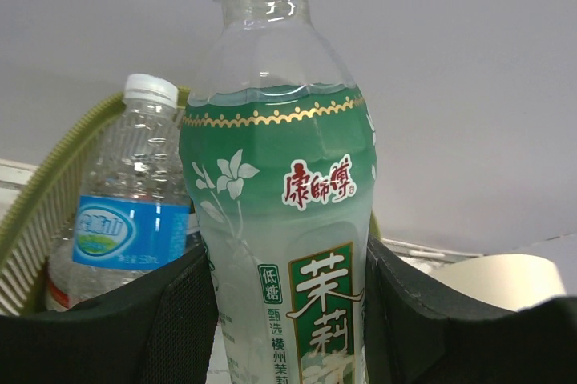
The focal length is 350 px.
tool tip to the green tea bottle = 6.6 cm
